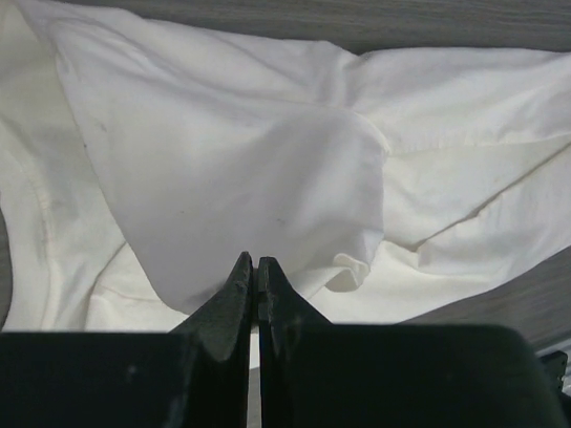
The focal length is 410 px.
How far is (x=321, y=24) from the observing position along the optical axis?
32.1 centimetres

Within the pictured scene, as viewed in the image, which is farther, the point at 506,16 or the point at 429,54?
the point at 506,16

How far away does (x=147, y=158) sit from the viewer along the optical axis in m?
0.266

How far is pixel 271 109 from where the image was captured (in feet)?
1.003

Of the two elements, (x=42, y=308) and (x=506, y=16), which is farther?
(x=506, y=16)

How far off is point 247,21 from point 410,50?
15.1 centimetres

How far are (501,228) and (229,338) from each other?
46.6cm

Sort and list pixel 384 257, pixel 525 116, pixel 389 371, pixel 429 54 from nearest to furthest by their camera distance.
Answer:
pixel 389 371 → pixel 429 54 → pixel 384 257 → pixel 525 116

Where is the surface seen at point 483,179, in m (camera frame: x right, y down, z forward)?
(0.211, -0.036, 0.446)

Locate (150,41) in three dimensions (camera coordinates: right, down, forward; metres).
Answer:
(-0.086, -0.111, 0.258)

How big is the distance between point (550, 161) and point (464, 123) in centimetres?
16.2

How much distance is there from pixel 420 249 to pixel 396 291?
1.92 inches

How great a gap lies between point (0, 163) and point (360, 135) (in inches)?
10.11

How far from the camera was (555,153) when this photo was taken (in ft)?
1.629

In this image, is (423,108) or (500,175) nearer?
(423,108)

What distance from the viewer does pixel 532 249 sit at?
1.649 ft

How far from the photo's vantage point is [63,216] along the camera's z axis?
0.867 ft

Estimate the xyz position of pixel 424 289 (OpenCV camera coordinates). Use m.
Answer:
(0.145, 0.079, 0.438)

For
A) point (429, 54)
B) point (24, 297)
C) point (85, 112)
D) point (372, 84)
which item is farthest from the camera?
point (429, 54)

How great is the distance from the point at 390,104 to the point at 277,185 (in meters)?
0.126

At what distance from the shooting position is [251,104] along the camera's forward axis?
29.7 cm

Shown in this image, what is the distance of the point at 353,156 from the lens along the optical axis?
333 millimetres

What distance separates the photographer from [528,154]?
0.473 meters
